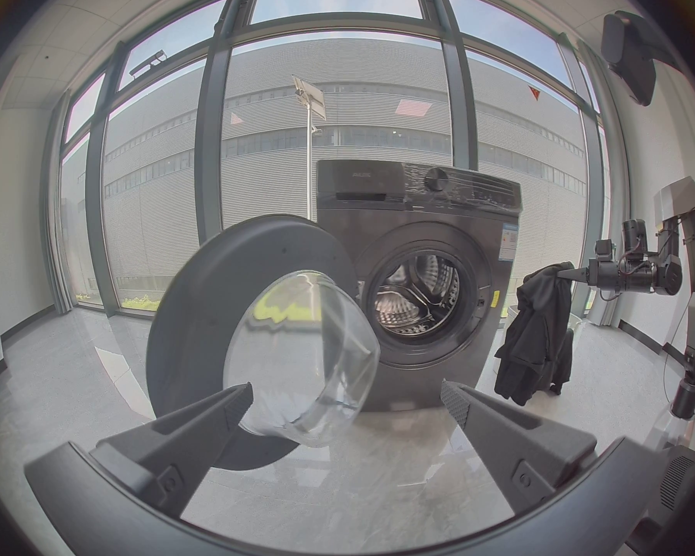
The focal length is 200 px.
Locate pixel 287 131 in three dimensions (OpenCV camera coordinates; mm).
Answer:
(-342, -858, 986)

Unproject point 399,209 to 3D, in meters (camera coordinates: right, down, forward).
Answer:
(0.127, -0.168, 0.467)

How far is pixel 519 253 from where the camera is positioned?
1148mm

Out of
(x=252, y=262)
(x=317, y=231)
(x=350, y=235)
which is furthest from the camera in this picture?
(x=350, y=235)

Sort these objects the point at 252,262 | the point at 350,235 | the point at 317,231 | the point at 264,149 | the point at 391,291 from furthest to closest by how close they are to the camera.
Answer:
the point at 264,149 > the point at 391,291 > the point at 350,235 > the point at 317,231 > the point at 252,262

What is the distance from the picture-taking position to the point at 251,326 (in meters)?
0.225

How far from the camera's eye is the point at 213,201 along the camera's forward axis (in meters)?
0.997

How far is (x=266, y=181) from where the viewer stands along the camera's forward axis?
1045 millimetres

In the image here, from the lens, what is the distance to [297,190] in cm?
106.1

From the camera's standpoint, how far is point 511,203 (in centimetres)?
45.0

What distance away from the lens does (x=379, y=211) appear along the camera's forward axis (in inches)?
18.50

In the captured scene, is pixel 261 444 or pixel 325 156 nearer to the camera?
pixel 261 444

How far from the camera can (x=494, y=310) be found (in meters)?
0.548

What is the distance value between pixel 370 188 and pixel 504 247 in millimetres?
422

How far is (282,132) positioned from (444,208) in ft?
3.466

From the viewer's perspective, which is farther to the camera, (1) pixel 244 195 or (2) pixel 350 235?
(1) pixel 244 195

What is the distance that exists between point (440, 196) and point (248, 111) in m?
1.270

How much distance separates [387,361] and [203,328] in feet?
1.783

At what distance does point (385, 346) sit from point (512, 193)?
58.5 centimetres

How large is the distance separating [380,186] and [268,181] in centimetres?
87.0

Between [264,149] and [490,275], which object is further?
[264,149]

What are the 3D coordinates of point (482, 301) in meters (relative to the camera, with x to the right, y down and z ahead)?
(0.417, 0.072, 0.547)

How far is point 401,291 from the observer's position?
2.763 feet
